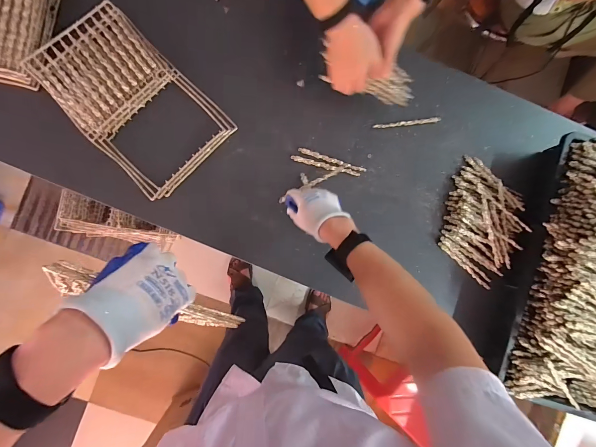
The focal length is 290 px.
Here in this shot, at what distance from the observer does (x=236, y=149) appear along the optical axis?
0.65 meters

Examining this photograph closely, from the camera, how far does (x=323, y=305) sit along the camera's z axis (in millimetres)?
1381

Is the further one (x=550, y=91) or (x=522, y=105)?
(x=550, y=91)

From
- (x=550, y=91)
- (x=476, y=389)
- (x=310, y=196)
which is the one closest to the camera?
(x=476, y=389)

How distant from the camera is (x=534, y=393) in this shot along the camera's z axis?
607 millimetres

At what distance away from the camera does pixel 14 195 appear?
4.132 feet

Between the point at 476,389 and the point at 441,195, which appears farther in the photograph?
the point at 441,195

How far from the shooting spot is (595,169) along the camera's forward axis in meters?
0.59

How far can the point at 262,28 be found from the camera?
64.8 centimetres

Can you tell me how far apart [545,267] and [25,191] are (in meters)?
1.85

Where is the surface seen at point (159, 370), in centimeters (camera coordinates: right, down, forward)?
(-58.2, 61.6, 122.4)

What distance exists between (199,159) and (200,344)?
70.7 cm

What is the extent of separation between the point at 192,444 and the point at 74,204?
1.11 m

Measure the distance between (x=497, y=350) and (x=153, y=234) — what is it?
3.802 ft

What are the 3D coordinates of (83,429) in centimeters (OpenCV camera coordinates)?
(-95.4, 91.6, 129.7)

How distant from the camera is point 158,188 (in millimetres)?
618

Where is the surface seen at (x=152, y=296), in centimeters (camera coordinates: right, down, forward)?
(-14.3, 7.2, 28.6)

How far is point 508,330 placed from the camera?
2.034 feet

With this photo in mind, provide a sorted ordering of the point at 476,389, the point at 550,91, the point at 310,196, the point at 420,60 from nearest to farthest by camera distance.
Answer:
the point at 476,389, the point at 310,196, the point at 420,60, the point at 550,91

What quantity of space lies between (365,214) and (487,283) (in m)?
0.34

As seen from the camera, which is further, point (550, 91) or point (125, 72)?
point (550, 91)

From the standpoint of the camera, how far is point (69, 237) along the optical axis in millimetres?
1303

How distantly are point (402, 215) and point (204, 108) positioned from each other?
19.93 inches
